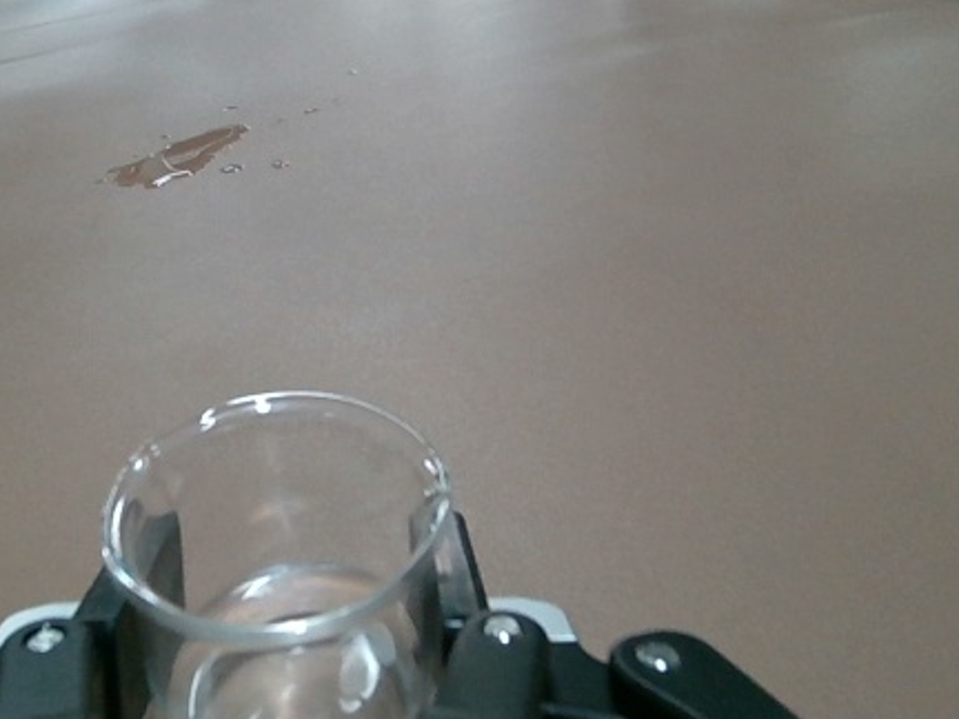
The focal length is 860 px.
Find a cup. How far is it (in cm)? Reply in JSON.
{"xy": [274, 533], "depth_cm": 15.6}
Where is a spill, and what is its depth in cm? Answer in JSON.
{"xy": [180, 158], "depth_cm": 47.4}
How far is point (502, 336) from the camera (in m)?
0.263
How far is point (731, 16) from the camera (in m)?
0.543
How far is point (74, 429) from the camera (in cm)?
25.5
